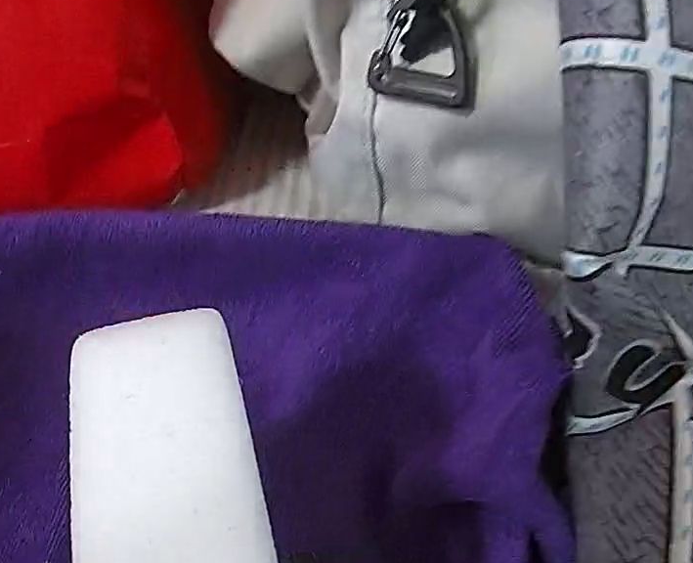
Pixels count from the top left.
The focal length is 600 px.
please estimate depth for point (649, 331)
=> Roughly 4.6 inches
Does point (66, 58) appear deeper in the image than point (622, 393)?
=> Yep
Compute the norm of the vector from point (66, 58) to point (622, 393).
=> Roughly 7.5 inches
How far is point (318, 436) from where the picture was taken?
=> Roughly 6.2 inches
